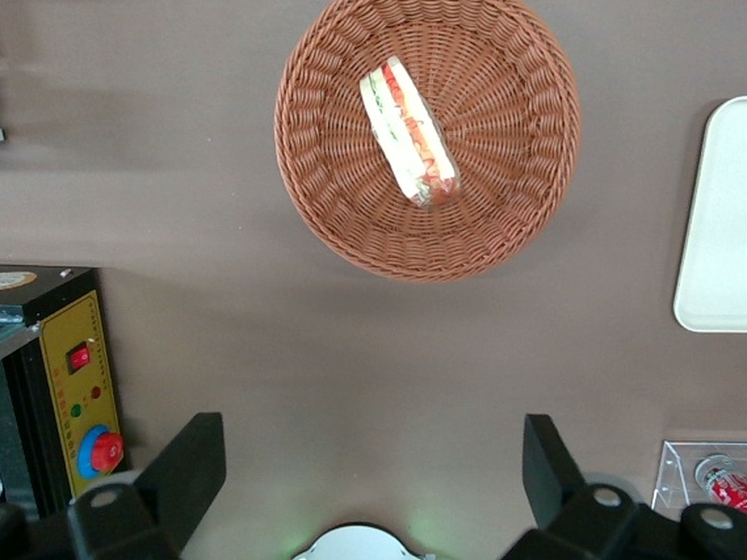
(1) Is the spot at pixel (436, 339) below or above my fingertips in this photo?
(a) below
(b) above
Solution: (b)
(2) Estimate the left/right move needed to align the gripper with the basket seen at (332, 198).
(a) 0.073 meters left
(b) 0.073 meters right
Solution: (a)
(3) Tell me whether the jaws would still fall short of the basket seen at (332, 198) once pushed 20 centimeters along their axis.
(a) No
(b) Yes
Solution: (b)
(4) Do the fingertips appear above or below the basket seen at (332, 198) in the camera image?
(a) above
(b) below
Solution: (b)
